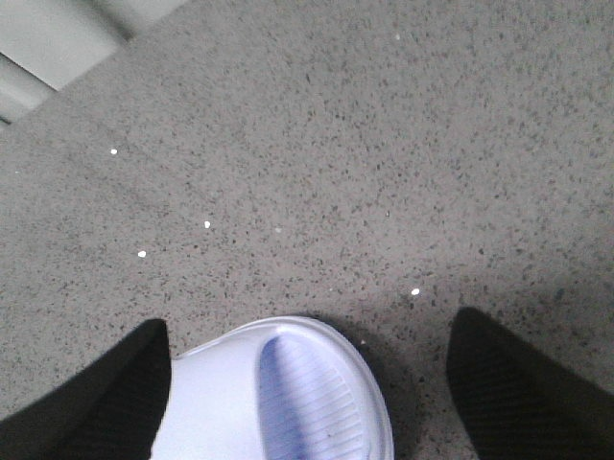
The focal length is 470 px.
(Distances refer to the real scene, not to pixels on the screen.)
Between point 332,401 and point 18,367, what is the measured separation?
269 mm

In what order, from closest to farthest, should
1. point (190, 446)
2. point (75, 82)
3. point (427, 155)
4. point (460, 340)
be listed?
point (460, 340) → point (190, 446) → point (427, 155) → point (75, 82)

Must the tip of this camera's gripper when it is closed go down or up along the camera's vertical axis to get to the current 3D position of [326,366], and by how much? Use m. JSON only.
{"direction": "down", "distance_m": 0.036}

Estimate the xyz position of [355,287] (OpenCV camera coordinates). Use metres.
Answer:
(0.024, 0.036, 0.250)

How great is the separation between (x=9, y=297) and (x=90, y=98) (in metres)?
0.20

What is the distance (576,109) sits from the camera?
23.4 cm

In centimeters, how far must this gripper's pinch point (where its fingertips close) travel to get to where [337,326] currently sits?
13.1

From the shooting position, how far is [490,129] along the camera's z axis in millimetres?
251

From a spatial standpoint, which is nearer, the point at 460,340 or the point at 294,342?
the point at 460,340

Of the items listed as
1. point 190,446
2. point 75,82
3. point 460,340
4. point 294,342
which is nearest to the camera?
point 460,340

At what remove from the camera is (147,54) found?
45.4 centimetres

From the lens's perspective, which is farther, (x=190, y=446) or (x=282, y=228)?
(x=282, y=228)

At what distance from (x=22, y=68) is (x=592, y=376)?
54.5 centimetres

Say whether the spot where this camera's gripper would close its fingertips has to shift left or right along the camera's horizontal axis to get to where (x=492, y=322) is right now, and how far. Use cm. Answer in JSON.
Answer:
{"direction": "right", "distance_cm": 4.0}

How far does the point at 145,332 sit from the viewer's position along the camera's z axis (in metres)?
0.10

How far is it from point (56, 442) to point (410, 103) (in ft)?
0.84

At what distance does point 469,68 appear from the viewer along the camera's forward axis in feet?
0.90

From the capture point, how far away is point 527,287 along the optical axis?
0.21 m

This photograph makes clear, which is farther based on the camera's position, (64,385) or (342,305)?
(342,305)

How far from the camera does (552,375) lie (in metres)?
0.08

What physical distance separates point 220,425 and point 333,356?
5.7cm

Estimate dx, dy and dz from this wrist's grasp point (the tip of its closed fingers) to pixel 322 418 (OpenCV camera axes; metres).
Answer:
(0.005, 0.058, 0.096)

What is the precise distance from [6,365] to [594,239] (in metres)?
0.40

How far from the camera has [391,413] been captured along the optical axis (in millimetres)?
215

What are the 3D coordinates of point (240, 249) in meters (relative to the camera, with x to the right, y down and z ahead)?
(-0.045, 0.019, 0.299)

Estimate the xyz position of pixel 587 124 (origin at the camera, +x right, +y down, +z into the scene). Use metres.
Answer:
(0.133, -0.046, 0.228)

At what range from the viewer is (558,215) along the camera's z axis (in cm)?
21.7
